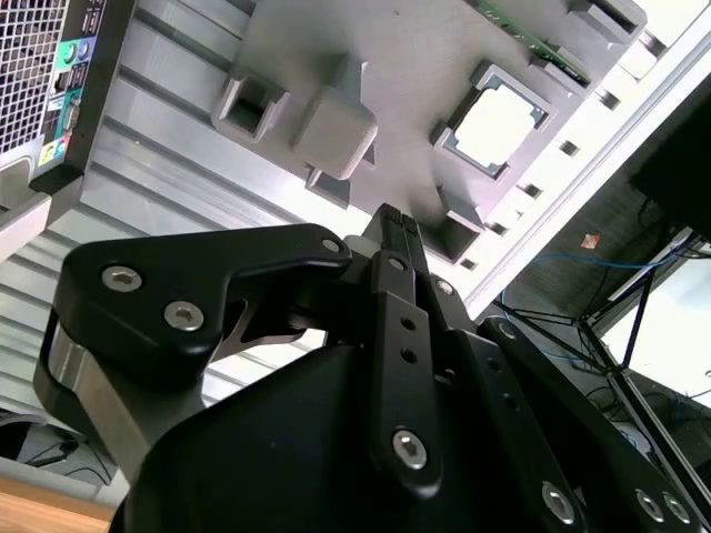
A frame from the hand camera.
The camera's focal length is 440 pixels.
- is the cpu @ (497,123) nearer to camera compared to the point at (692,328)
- Yes
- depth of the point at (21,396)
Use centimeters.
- ~47 cm
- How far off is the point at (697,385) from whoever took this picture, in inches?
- ~58 in
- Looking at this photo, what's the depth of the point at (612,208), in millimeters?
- ~1275 mm
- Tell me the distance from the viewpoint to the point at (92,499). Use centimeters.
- ~86 cm
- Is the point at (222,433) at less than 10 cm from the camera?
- Yes
